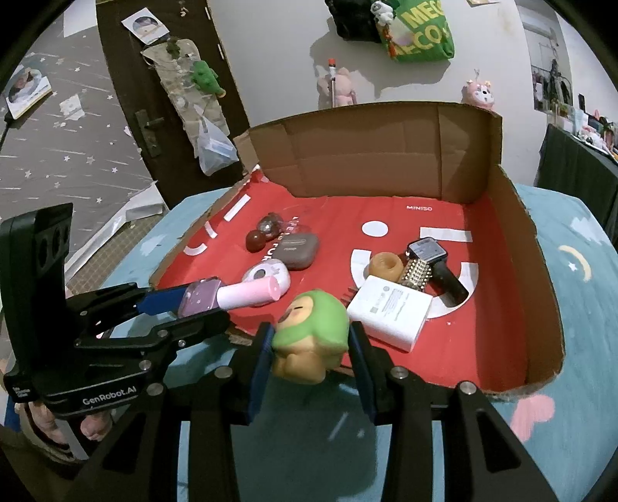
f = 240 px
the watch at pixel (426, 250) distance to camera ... 205 millimetres
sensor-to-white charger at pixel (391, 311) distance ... 166 millimetres
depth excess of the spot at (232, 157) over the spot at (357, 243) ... 845 millimetres
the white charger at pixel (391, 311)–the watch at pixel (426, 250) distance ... 81 millimetres
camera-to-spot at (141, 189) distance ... 799 millimetres
